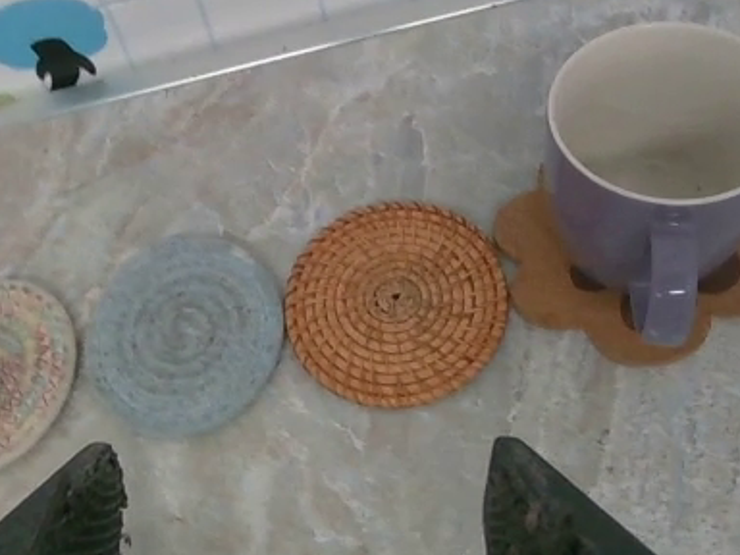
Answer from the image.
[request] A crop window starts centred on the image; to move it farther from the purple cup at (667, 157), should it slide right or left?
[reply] left
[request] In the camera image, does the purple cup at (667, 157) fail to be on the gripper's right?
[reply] no
